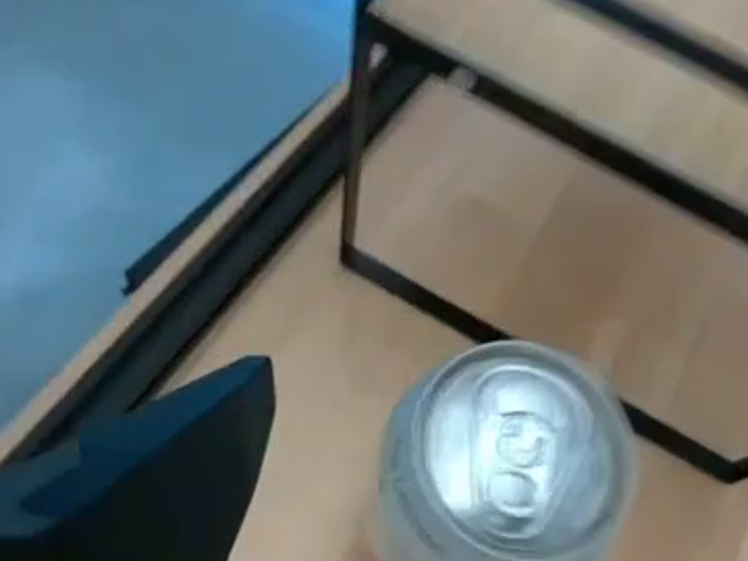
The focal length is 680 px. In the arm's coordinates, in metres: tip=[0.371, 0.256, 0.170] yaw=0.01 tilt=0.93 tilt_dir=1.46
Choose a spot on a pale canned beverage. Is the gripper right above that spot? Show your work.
Pale canned beverage: pixel (508, 449)
Going straight down, the gripper lands at: (457, 478)
Error right in the picture ≈ 0.012 m
Error up in the picture ≈ 0.007 m
Picture right, in the arm's axes = (cos(yaw), sin(yaw)) = (cos(0.01), sin(0.01)) = (1.000, 0.010)
Picture up, in the arm's axes = (-sin(yaw), cos(yaw)) = (-0.010, 1.000)
Move = error right × picture right + error up × picture up = 0.012 × (1.000, 0.010) + 0.007 × (-0.010, 1.000) = (0.012, 0.007) m
New position = tip + move = (0.371, 0.256) + (0.012, 0.007) = (0.383, 0.263) m
Distance to move = √(0.012² + 0.007²) = 0.014 m
Lined up (within 0.02 m)? 0.014 < 0.02, so yes
